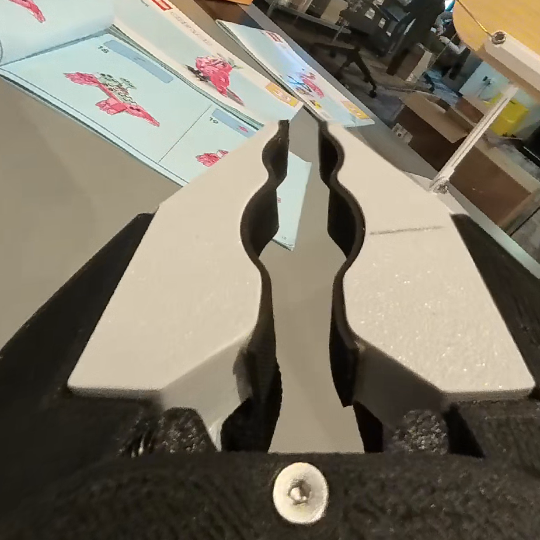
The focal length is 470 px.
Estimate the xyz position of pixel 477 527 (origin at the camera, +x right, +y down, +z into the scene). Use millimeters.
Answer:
(21, 25, 53)

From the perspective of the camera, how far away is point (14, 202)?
0.207m

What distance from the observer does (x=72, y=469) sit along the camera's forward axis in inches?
2.54

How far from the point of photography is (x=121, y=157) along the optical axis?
26.4 cm

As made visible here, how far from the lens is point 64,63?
0.945 feet

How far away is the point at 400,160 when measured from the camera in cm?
53.1

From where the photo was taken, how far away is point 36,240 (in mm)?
202

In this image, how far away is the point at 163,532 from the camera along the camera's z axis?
0.055 m

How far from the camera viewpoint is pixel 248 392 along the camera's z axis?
0.082 m

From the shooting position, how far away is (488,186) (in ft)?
8.533
